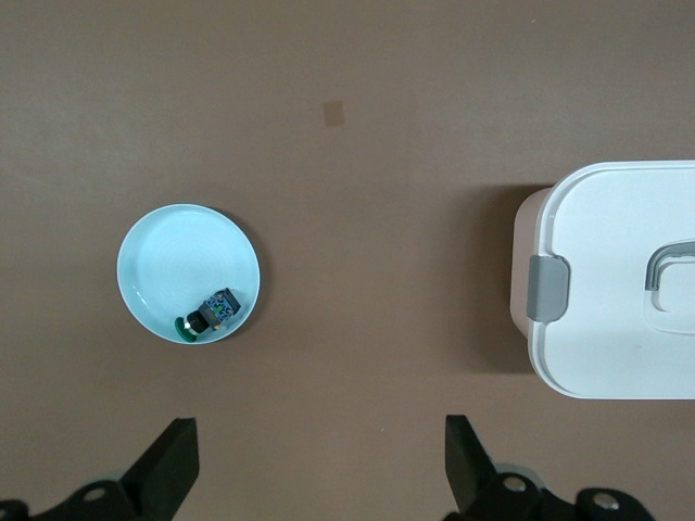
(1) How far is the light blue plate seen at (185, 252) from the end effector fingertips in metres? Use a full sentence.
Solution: Right now, the light blue plate seen at (185, 252) is 0.449 m from the gripper tips.
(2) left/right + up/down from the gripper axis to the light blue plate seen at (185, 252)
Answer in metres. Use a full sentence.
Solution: To center the light blue plate seen at (185, 252) on the tool axis, the gripper moves 0.209 m left and 0.045 m up.
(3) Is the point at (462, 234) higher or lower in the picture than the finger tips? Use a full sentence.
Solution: The point at (462, 234) is higher in the picture.
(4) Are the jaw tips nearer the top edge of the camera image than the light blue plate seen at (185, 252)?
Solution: No.
